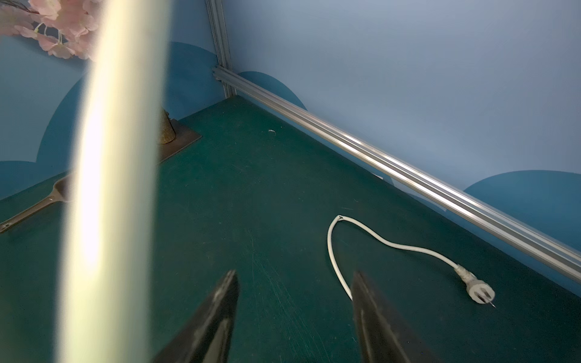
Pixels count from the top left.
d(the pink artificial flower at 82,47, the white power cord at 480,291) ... 807 mm
